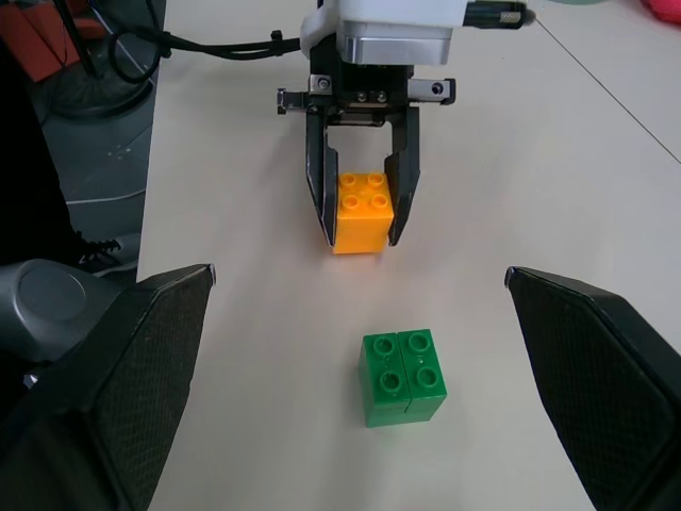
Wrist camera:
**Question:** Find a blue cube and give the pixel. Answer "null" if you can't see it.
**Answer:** null

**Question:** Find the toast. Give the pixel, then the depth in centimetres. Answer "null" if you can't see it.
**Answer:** null

**Question:** Point to the green cube, then give the depth in centimetres. Answer "null" if you can't see it.
**Answer:** [404, 375], 17.1 cm

**Question:** How much distance separates the camera from the yellow-orange cube in centimetres? Answer "null" if you can't see it.
**Answer:** Measured from the camera, the yellow-orange cube is 21.9 cm away.

